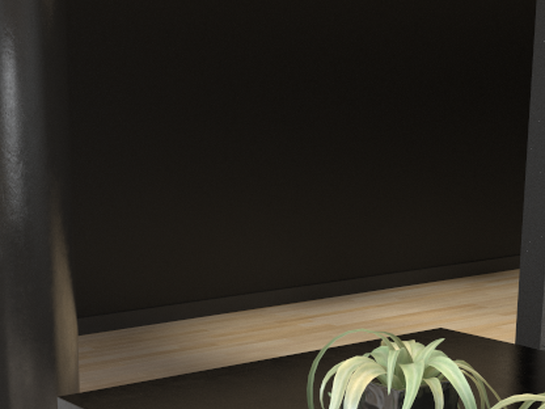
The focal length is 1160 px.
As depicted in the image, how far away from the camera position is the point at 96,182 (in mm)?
8001

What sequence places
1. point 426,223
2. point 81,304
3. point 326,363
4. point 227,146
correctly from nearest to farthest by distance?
1. point 326,363
2. point 81,304
3. point 227,146
4. point 426,223

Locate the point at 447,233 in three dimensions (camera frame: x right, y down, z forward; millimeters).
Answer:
(1481, 269, 10218)

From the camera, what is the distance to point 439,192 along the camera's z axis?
398 inches

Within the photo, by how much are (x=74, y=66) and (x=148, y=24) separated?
0.65 m

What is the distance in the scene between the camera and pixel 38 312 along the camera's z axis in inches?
138

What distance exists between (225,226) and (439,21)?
260 cm

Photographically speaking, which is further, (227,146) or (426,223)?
(426,223)

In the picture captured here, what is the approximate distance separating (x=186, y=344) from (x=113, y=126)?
62.5 inches

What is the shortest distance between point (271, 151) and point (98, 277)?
1728mm

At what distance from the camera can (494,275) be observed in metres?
10.4

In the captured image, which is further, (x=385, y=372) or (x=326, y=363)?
(x=326, y=363)

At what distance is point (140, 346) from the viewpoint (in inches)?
301

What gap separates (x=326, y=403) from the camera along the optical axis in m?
2.43

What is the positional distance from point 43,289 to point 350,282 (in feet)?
20.2

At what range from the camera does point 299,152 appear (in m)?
9.11

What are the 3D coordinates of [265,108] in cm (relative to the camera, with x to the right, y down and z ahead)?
(-6, -70, 886)

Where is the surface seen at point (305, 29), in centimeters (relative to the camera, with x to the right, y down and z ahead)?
(23, -129, 905)

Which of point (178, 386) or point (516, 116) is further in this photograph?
point (516, 116)

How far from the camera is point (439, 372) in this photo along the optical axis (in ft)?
6.77

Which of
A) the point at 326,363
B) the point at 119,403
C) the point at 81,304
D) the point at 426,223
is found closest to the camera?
the point at 119,403

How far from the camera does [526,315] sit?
546cm

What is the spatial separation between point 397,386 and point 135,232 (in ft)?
20.7
